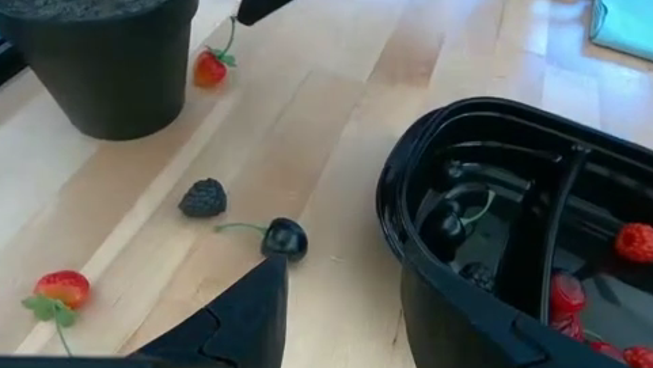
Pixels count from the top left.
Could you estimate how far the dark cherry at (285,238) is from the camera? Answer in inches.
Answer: Maybe 9.3 inches.
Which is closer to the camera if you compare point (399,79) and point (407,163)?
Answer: It looks like point (407,163) is nearer.
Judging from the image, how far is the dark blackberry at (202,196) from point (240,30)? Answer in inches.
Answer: Roughly 7.6 inches in a straight line.
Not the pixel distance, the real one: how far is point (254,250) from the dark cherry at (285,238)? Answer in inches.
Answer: Approximately 1.0 inches.
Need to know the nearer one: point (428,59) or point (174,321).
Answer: Point (174,321) is nearer the lens.
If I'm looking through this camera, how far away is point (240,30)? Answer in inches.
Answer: Around 15.1 inches.
